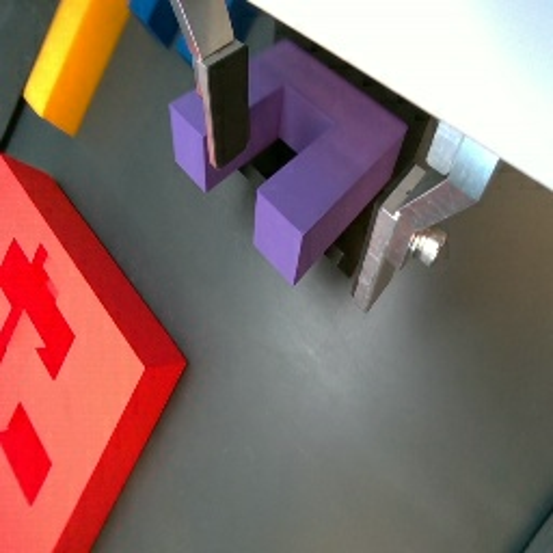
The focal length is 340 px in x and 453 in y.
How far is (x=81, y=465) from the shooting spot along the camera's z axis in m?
0.243

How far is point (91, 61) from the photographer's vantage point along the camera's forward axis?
33.3 cm

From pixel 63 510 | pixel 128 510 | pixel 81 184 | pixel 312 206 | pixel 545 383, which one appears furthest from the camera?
pixel 81 184

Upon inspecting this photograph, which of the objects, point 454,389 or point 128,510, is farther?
point 128,510

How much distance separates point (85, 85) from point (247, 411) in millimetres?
291

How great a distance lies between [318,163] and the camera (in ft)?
0.586

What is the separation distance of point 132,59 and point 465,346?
34.6cm

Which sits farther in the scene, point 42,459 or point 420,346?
point 42,459

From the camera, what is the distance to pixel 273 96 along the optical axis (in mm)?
208

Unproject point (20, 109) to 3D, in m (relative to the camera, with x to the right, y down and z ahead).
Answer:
(-0.293, -0.150, 0.393)

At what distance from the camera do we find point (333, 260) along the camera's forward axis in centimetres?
19.5

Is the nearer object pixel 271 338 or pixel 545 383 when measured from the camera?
pixel 545 383

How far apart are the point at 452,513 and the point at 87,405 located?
9.88 inches

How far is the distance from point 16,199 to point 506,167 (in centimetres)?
38.1

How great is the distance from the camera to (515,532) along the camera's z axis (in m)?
0.192

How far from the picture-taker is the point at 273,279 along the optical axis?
0.849ft

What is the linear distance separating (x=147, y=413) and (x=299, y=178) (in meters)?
0.185

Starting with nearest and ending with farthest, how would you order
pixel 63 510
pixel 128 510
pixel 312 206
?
pixel 312 206
pixel 63 510
pixel 128 510

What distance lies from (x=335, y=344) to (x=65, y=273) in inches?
8.37

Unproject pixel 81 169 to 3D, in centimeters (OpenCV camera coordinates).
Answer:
(-19.5, -8.5, 34.6)

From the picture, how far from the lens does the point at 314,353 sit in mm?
243

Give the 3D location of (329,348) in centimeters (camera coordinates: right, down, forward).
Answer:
(4.2, 3.7, 23.9)

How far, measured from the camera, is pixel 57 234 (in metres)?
0.277
